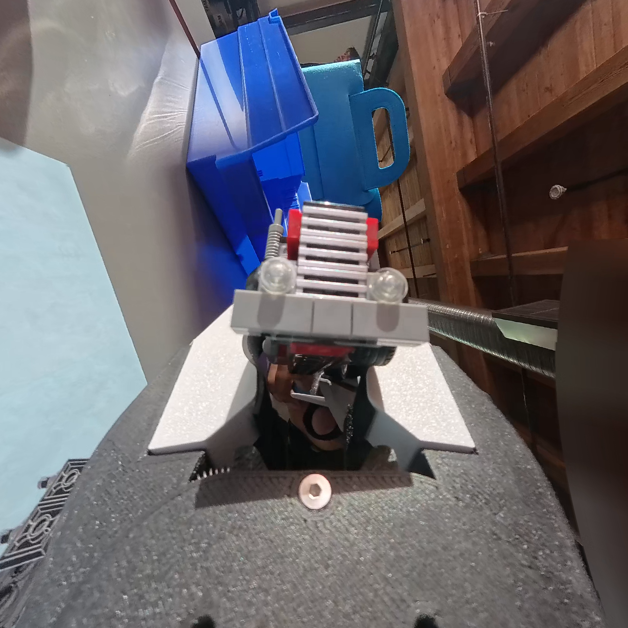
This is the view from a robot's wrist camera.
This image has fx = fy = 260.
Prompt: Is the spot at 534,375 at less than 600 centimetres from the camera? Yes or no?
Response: yes

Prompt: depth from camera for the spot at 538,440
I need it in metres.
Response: around 3.395 metres

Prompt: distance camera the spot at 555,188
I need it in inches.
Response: around 94.7 inches

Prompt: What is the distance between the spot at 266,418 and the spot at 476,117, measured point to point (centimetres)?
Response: around 476.5 centimetres

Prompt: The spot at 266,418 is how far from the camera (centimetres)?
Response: around 25.4 centimetres

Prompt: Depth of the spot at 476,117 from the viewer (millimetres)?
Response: around 3498 millimetres

